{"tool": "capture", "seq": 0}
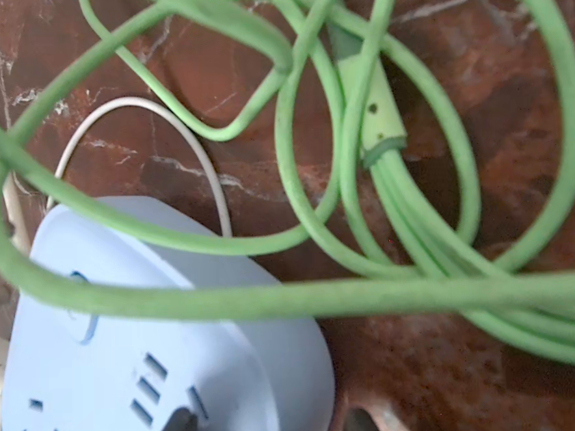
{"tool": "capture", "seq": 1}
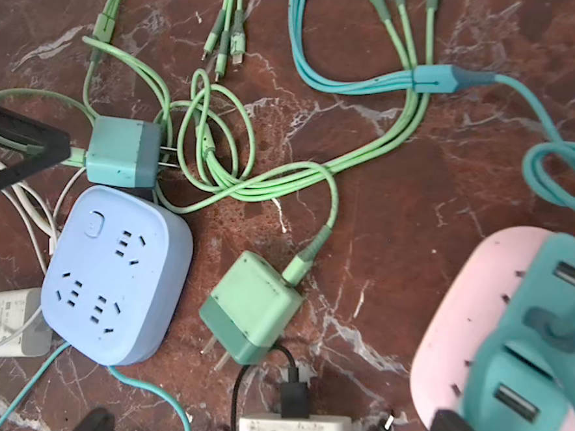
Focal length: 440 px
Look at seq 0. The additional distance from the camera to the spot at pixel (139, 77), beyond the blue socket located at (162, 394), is 5.3 cm.
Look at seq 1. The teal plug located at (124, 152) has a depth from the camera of 28.8 cm.
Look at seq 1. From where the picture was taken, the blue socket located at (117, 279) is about 28.2 cm away.
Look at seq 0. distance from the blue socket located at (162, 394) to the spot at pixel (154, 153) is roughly 7.9 cm
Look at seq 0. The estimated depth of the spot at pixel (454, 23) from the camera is 9.4 cm.
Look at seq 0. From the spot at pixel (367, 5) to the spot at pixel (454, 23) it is 2.2 cm.
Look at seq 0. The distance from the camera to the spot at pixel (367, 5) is 10.5 cm.
